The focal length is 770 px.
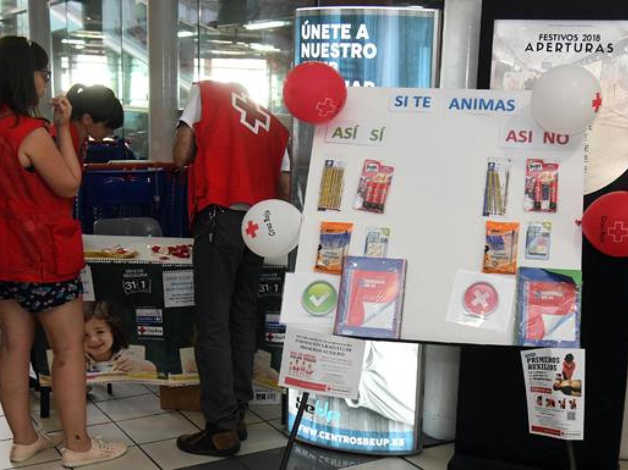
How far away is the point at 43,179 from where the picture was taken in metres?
2.61

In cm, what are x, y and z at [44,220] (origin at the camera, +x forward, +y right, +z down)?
(266, -94, -5)

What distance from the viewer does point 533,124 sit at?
2.33 metres

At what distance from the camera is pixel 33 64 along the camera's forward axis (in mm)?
2592

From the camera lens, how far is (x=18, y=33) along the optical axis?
13188mm

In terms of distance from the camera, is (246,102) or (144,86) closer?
(246,102)

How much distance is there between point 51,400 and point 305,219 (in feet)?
6.48

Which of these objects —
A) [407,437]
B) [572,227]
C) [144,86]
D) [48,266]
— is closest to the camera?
[572,227]

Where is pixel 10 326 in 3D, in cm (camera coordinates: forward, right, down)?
(281, -112, 34)

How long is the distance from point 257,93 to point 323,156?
20.7ft

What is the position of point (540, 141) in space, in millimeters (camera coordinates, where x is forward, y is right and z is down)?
(2319, 679, -282)

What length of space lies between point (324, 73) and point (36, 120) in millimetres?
1002

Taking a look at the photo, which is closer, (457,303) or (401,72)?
(457,303)

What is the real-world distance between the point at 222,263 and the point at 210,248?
8 cm

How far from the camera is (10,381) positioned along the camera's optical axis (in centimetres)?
287

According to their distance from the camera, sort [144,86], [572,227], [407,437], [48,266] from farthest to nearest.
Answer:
[144,86] > [407,437] > [48,266] > [572,227]

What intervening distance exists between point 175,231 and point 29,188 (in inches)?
60.5

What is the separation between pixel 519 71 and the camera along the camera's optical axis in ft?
9.22

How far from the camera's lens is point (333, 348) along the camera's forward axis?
7.39 feet

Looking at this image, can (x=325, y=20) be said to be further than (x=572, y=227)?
Yes

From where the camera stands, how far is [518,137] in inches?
91.9

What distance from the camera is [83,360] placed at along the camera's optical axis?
2909 millimetres

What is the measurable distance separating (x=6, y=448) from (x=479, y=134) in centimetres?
226
